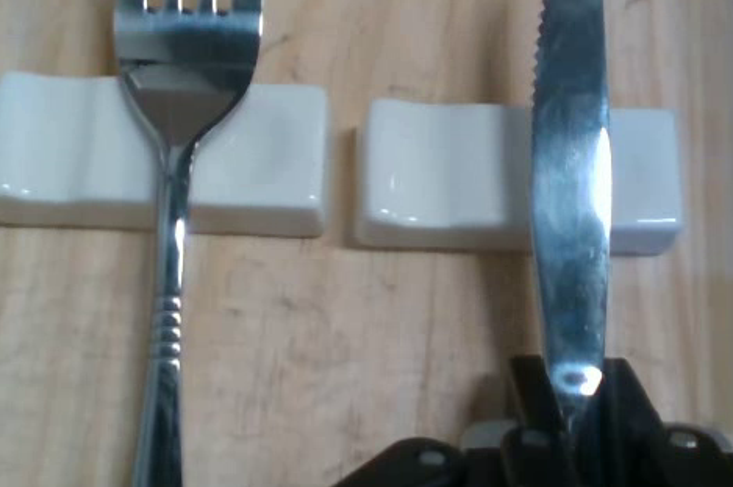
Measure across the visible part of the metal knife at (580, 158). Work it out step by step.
True span ≈ 1.5 cm
Edge pixels: (533, 158), (610, 158)
Span in the image = 610 - 533 = 77 px
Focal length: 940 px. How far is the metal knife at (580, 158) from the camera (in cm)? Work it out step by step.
Depth = focal length * true span / span in the image = 940 * 1.5 / 77 = 18.3 cm
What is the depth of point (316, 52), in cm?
23.9
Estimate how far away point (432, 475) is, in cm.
13.2
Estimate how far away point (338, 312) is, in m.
0.217
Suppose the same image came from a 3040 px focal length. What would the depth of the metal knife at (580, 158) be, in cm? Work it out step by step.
Depth = focal length * true span / span in the image = 3040 * 1.5 / 77 = 59.2 cm
